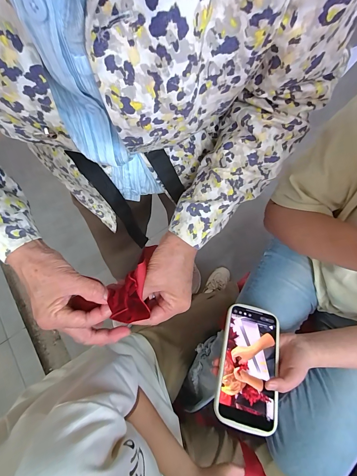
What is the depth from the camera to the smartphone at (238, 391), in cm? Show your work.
Edge pixels: (248, 305), (244, 433)
True size parallel to the image plane ≈ 19.3 cm
Size in pixels = √((248 − 244)² + (433 − 305)²) = 128 px
Focal length ≈ 250 px
Depth = focal length × true size / size in pixels = 250 × 19.3 / 128 = 37.7 cm
